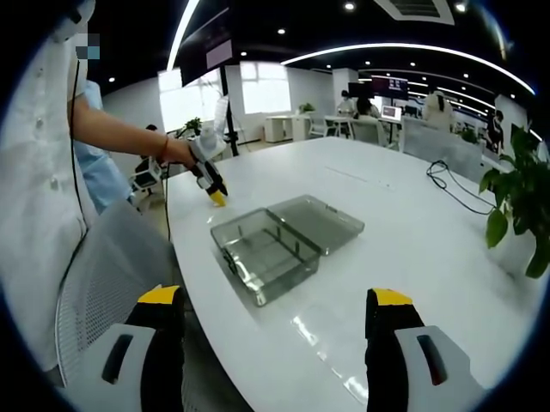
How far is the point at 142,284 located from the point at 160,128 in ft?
16.425

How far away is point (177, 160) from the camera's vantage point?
0.371 metres

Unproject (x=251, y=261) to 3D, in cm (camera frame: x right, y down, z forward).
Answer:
(-4.2, 8.7, 29.7)

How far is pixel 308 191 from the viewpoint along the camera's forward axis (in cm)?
50.3

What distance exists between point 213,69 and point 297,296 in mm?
1076

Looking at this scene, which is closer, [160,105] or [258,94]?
[160,105]

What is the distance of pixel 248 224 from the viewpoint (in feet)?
1.146

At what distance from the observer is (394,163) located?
696mm

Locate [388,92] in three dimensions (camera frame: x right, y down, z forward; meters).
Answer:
(1.661, -1.745, 1.886)

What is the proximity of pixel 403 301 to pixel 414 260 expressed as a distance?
0.251 metres

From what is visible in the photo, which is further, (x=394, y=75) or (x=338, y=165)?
(x=394, y=75)

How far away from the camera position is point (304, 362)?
149 mm

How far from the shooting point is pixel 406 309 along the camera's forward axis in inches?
2.64

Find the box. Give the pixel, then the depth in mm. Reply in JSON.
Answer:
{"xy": [264, 251], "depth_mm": 318}

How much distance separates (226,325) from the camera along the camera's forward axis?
19.8 cm

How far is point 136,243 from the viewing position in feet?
0.833

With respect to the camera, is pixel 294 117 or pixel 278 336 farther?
pixel 294 117

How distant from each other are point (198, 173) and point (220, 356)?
14.91 inches
